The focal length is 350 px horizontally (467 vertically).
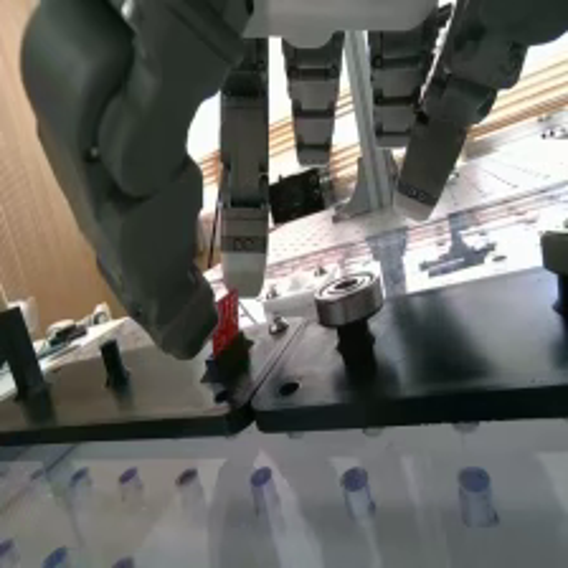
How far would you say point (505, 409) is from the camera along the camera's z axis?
0.08 m

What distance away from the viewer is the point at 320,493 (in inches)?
3.11

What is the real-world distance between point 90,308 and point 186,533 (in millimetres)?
3204

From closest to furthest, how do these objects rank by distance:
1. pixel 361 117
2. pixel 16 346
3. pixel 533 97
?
pixel 16 346 < pixel 361 117 < pixel 533 97

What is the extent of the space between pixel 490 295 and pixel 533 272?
20mm

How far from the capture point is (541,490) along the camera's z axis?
2.44 inches

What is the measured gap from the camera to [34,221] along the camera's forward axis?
8.231ft

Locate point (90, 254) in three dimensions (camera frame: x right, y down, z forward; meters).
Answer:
(-1.671, -0.179, 2.921)

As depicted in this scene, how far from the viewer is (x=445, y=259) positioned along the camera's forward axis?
19.9 cm

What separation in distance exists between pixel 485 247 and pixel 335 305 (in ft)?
0.41

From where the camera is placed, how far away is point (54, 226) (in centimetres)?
265.4

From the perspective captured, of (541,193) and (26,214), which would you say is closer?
(541,193)

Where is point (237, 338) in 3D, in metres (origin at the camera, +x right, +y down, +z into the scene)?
(-0.022, 0.018, 0.152)

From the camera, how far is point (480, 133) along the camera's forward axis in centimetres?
254.1

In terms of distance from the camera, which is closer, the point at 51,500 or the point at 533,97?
the point at 51,500

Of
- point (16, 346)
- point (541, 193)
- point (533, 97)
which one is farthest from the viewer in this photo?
point (533, 97)

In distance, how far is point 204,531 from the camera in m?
0.08

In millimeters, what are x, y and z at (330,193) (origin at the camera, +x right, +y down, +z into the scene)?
(348, -539, 2798)

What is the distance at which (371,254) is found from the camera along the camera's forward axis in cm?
27.2

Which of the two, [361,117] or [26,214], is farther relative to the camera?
[26,214]

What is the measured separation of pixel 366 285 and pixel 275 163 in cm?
292.7
